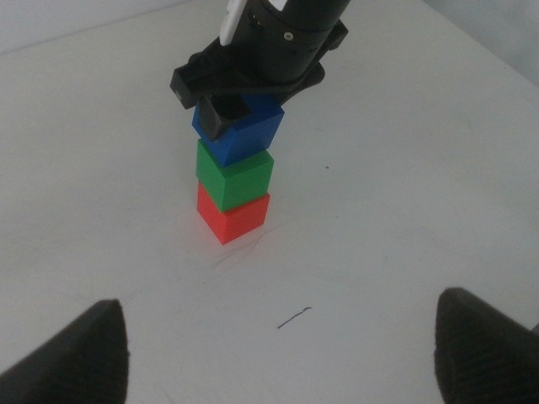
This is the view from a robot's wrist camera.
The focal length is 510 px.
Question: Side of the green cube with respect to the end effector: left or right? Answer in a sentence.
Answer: Aligning the TCP with the green cube requires a shift to the left.

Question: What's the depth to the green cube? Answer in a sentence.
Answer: The distance from the camera to the green cube is 44.3 cm.

